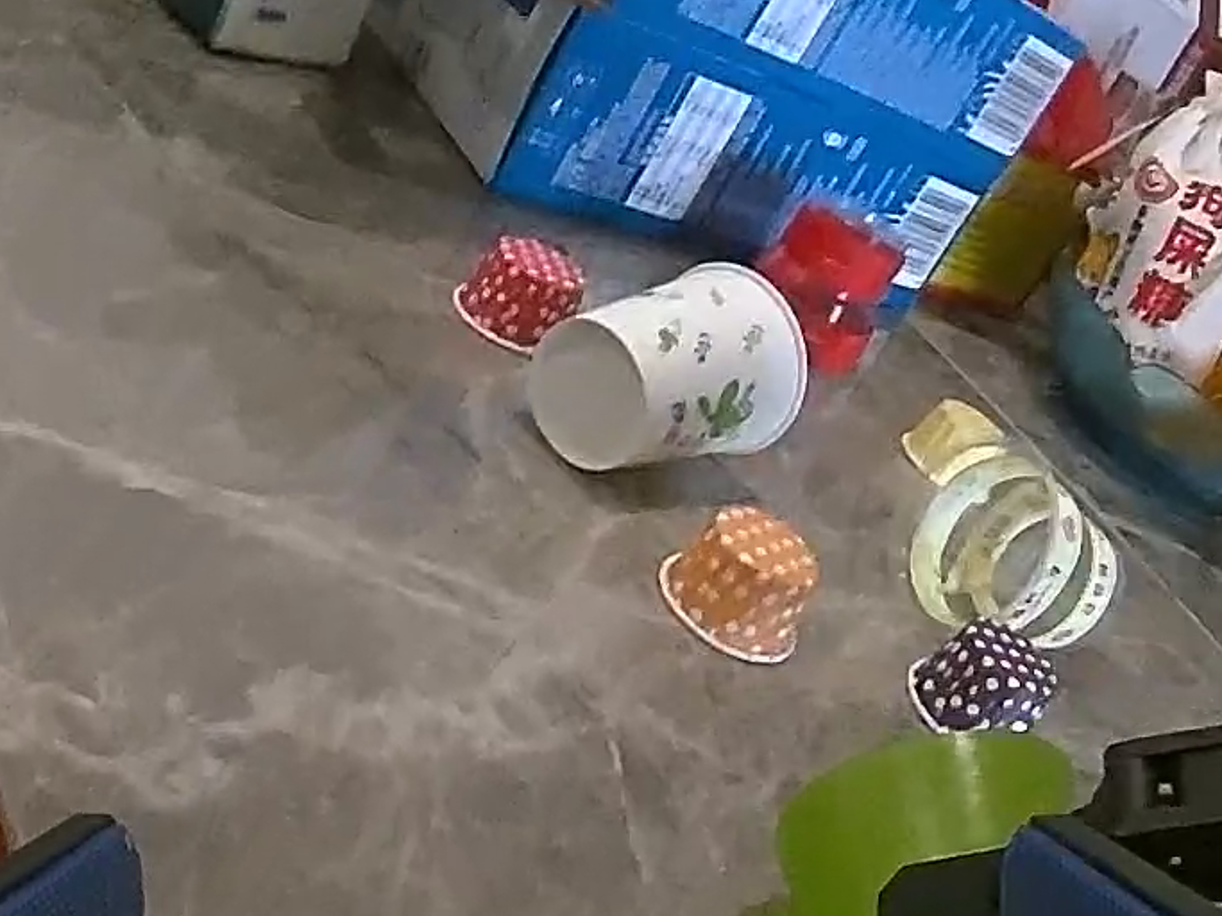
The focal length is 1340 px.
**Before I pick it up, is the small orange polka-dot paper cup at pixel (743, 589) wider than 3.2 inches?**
no

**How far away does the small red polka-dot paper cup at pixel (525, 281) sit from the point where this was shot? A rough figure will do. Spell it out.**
nineteen inches

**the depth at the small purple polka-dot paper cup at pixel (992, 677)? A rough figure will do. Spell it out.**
sixteen inches

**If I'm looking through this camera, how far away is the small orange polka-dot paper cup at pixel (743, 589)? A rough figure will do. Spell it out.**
fifteen inches

